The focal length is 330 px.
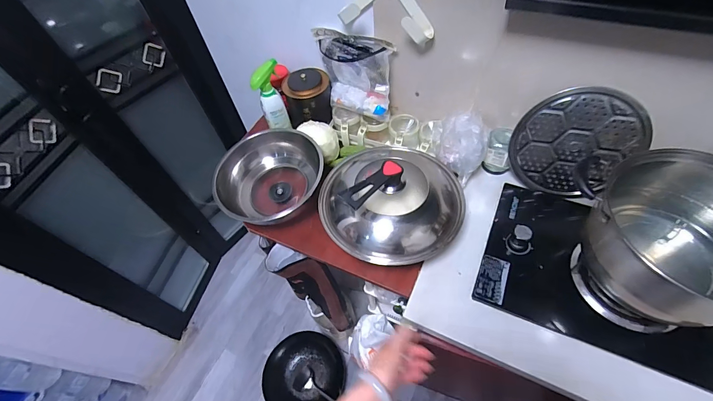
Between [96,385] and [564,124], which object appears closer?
[564,124]

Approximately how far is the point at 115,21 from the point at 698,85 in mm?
1761

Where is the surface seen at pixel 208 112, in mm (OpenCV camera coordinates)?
(-549, -325, 1236)

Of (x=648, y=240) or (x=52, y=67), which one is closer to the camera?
(x=648, y=240)

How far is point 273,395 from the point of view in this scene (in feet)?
4.134

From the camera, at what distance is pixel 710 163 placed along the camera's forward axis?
1.689 ft

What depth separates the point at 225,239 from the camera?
1.617m

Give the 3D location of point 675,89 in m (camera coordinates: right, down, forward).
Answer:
(0.766, -0.267, 0.800)

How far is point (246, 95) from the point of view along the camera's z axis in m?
1.253

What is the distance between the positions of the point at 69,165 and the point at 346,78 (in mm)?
808

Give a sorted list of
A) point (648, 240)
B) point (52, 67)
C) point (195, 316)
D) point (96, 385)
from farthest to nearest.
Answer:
point (195, 316) → point (96, 385) → point (52, 67) → point (648, 240)

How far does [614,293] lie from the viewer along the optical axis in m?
0.600

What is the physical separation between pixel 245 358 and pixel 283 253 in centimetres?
72.6

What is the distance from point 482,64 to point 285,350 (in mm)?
1203

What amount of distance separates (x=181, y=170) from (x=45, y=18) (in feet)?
2.856

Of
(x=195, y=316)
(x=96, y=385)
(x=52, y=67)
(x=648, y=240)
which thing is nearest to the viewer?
(x=648, y=240)

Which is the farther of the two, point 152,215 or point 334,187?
point 152,215

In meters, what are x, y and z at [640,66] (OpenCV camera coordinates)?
(0.665, -0.313, 0.779)

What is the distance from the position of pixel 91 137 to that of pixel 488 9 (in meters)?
1.099

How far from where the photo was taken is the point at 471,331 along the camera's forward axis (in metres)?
0.667

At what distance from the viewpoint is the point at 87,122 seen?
3.064 feet

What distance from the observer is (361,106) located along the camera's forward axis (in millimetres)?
888

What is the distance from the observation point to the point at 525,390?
3.764 ft
